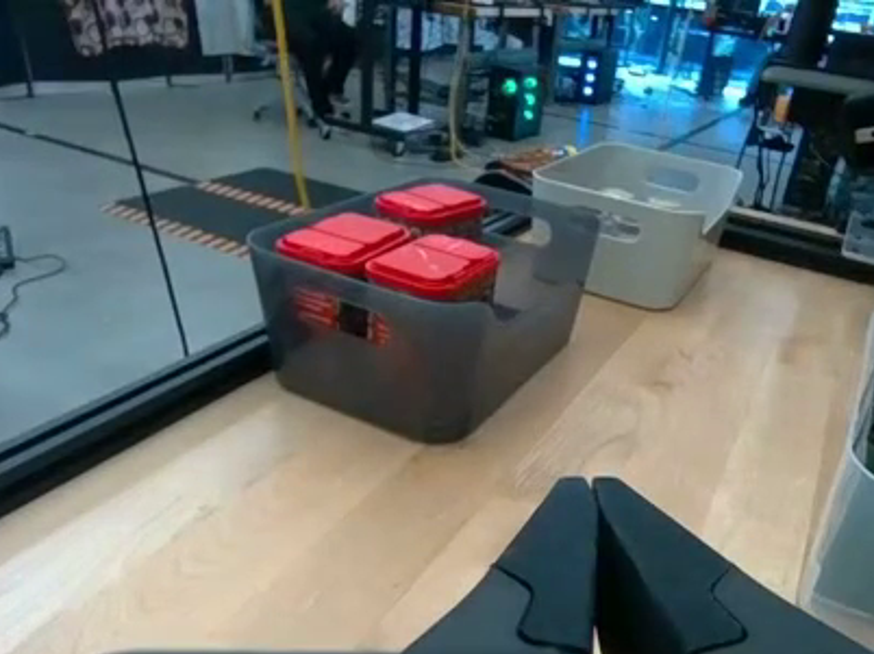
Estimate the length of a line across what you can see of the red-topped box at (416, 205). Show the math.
Physical size ≈ 6.9 cm
Endpoints: (377, 201), (483, 214)
Size in the image = √((483 - 377)² + (214 - 201)²) = 107 px
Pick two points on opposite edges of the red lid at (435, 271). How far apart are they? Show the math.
Physical size ≈ 5.2 cm
Endpoints: (371, 262), (478, 278)
Size in the image = √((478 - 371)² + (278 - 262)²) = 108 px
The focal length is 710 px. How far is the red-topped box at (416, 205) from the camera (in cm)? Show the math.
Distance from the camera = focal length · physical size / size in the image = 710 · 6.9 / 107 = 45.8 cm
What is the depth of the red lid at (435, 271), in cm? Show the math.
Distance from the camera = focal length · physical size / size in the image = 710 · 5.2 / 108 = 34.2 cm
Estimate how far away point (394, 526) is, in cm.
29.9
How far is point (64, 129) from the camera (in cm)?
370.5
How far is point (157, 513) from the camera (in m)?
0.287
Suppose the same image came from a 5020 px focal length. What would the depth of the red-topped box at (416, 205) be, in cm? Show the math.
Distance from the camera = focal length · physical size / size in the image = 5020 · 6.9 / 107 = 323.7 cm
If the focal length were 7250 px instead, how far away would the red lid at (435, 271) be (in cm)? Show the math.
Distance from the camera = focal length · physical size / size in the image = 7250 · 5.2 / 108 = 349.1 cm
